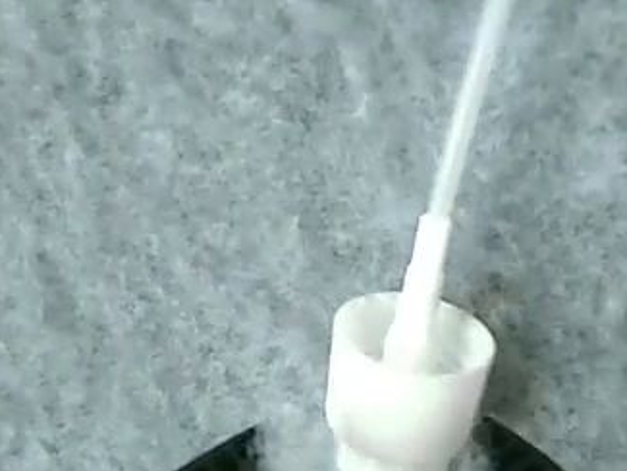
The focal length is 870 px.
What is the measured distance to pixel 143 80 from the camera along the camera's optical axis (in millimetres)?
133

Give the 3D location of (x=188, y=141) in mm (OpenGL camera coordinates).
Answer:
(-19, 14, -135)

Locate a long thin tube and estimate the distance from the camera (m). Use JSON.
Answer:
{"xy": [425, 280], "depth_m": 0.126}

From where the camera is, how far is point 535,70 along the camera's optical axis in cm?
12.2

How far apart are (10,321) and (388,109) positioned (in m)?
0.076

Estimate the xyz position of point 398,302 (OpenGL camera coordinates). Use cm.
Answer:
(1.3, -1.0, -13.4)

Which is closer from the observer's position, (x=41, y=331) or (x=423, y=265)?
(x=423, y=265)

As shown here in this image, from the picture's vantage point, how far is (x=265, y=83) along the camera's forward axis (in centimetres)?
13.0

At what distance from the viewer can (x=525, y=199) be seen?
5.05 inches

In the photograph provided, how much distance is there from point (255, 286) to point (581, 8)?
2.45 inches

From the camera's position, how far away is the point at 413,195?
13.1cm

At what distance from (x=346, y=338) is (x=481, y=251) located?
0.025 m

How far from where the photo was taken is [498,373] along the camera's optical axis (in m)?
0.138

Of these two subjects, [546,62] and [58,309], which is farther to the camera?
[58,309]

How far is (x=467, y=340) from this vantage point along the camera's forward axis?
0.130 metres

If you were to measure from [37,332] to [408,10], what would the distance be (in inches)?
3.24

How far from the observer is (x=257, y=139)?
0.435ft
